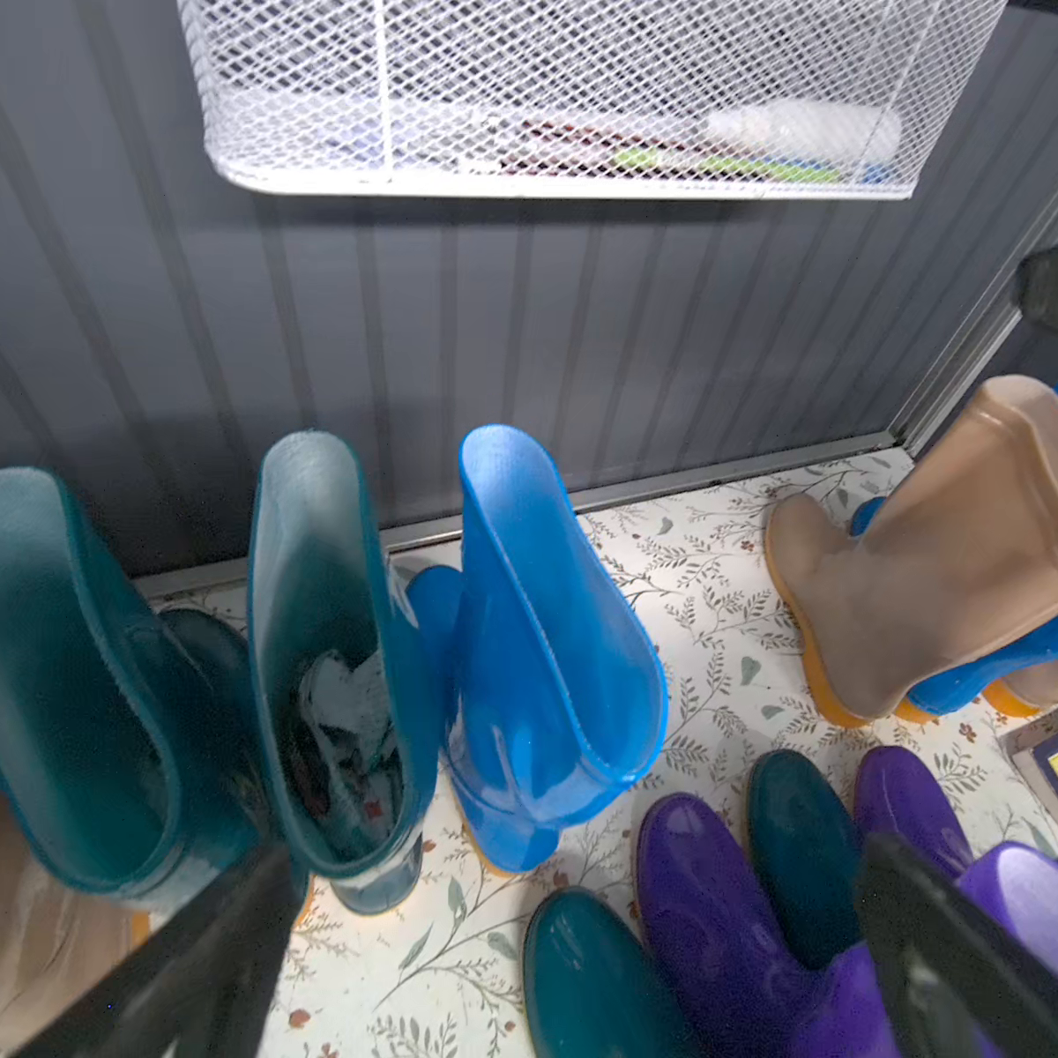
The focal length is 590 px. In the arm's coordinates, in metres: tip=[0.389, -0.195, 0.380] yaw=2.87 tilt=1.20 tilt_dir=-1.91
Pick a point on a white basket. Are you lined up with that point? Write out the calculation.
White basket: at (356, 97)
Spot straight below the gripper: (477, 1032)
Error right in the picture ≈ -0.086 m
Error up in the picture ≈ 0.240 m
Picture right, in the arm's axes = (cos(yaw), sin(yaw)) = (cos(2.87), sin(2.87)) = (-0.963, 0.268)
Picture up, in the arm's axes = (-sin(yaw), cos(yaw)) = (-0.268, -0.963)
Move = error right × picture right + error up × picture up = -0.086 × (-0.963, 0.268) + 0.240 × (-0.268, -0.963) = (0.018, -0.254) m
New position = tip + move = (0.389, -0.195) + (0.018, -0.254) = (0.407, -0.449) m
Distance to move = √(0.018² + (-0.254)²) = 0.255 m
Lined up (within 0.02 m)? 0.255 ≥ 0.02, so no
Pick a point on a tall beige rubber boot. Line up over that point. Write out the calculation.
Tall beige rubber boot: at (997, 534)
Spot straight below the gripper: (477, 1032)
Error right in the picture ≈ 0.292 m
Error up in the picture ≈ 0.216 m
Picture right, in the arm's axes = (cos(yaw), sin(yaw)) = (cos(2.87), sin(2.87)) = (-0.963, 0.268)
Picture up, in the arm's axes = (-sin(yaw), cos(yaw)) = (-0.268, -0.963)
Move = error right × picture right + error up × picture up = 0.292 × (-0.963, 0.268) + 0.216 × (-0.268, -0.963) = (-0.339, -0.130) m
New position = tip + move = (0.389, -0.195) + (-0.339, -0.130) = (0.050, -0.325) m
Distance to move = √((-0.339)² + (-0.130)²) = 0.363 m
Already lined up (within 0.02 m)? 0.363 ≥ 0.02, so no
